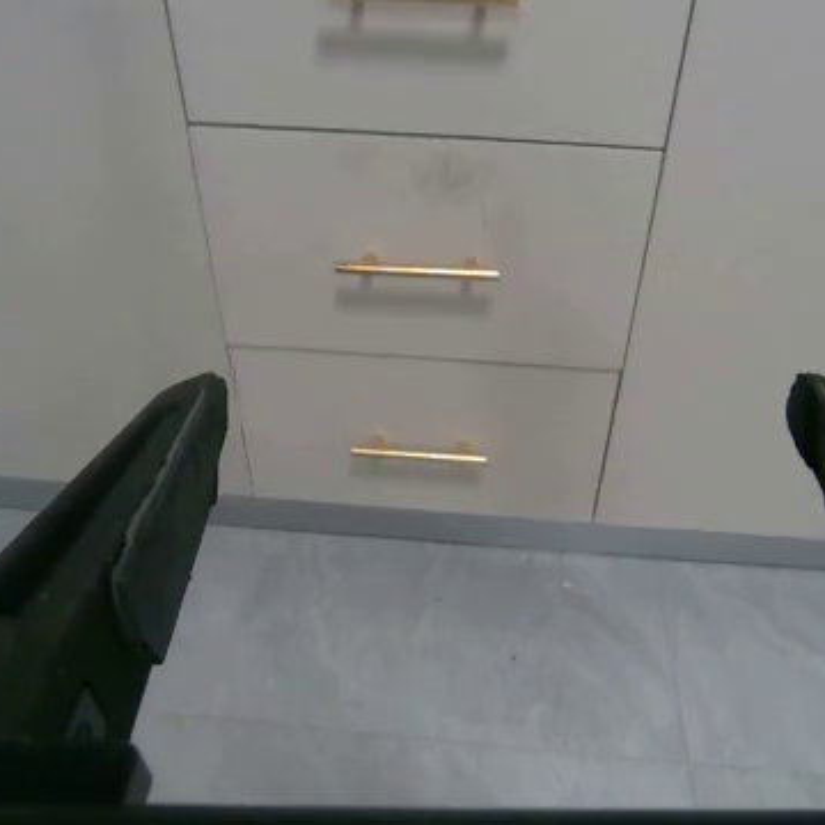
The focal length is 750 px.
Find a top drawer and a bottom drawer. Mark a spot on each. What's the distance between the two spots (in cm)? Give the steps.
Top drawer: at (548, 69), depth ≈ 59.9 cm
Bottom drawer: at (452, 411), depth ≈ 83.1 cm
Offset across the image ≈ 28.7 cm
Depth offset = 83.1 - 59.9 = 23.2 cm
Total distance = √(offset across the image² + depth offset²) = √(28.7² + 23.2²) = 36.9 cm
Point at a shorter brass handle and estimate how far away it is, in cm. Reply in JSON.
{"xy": [376, 448], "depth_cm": 87.5}
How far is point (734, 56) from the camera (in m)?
0.584
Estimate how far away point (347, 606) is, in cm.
94.5
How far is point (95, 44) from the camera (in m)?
0.610
